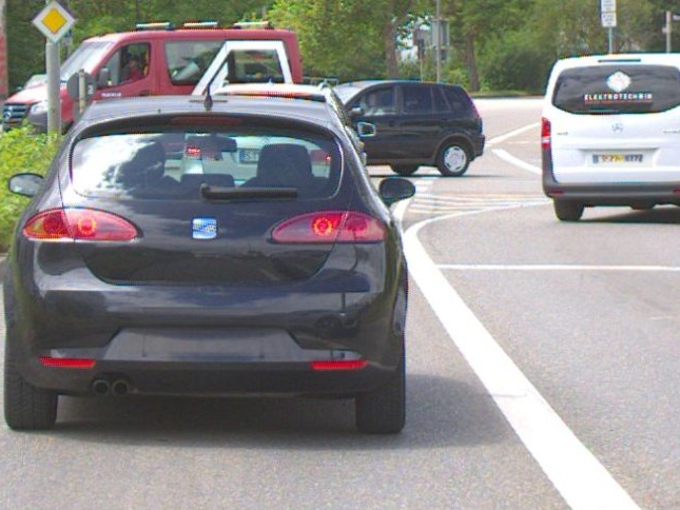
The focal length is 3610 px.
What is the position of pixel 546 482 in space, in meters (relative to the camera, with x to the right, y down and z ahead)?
(0.80, 0.87, 14.04)

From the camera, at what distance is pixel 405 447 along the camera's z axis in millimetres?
15214

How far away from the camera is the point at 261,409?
584 inches

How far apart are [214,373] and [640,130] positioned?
24845 millimetres

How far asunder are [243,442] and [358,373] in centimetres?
98

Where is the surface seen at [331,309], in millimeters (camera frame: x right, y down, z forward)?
(-36, 221, 14780)

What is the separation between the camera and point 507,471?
1438 centimetres

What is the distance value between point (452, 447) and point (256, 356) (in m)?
1.10

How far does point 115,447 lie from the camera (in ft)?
49.5

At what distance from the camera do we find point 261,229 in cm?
1468

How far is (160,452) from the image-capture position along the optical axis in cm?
1489

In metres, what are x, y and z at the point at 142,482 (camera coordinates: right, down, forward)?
(-0.75, 0.86, 13.77)

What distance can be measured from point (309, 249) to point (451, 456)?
1070 millimetres

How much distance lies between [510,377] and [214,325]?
4590 mm

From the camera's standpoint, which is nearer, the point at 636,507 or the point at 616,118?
the point at 636,507

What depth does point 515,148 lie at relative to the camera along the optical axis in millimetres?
57273

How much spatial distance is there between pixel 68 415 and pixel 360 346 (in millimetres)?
1276

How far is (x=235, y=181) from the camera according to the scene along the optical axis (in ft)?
50.2

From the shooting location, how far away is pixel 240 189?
15211mm
